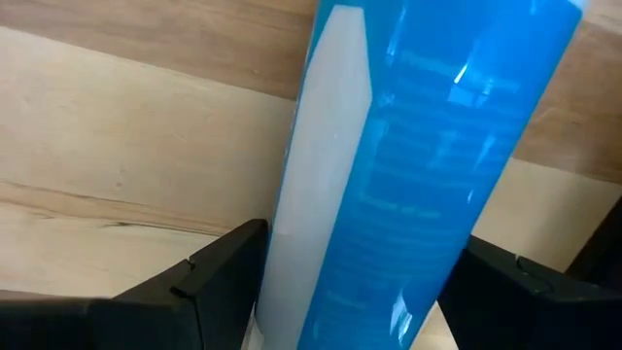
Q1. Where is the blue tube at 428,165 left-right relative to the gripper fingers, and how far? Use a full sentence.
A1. The left/right gap between the gripper fingers and the blue tube at 428,165 measures 11 millimeters to the right.

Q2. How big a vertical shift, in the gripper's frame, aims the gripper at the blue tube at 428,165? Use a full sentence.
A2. According to the wrist camera, the blue tube at 428,165 sits relative to the claw's center line at 36 millimeters up.

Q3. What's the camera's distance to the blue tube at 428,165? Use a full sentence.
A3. The blue tube at 428,165 lies at roughly 62 millimeters from the camera.

